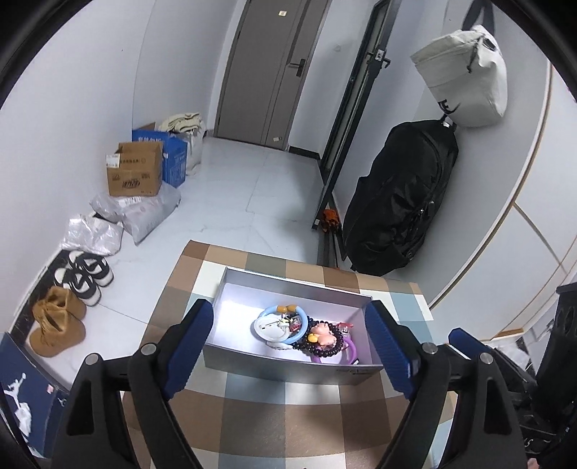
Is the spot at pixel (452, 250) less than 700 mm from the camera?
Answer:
Yes
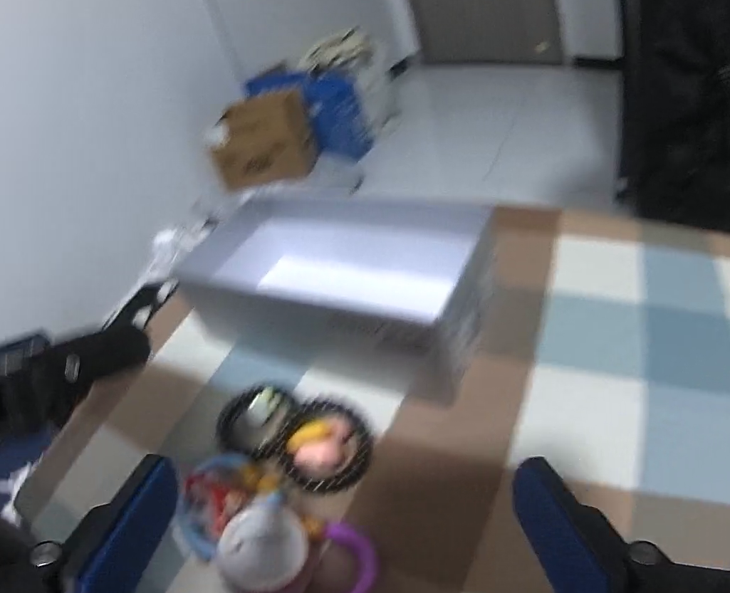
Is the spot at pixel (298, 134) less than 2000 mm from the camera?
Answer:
Yes
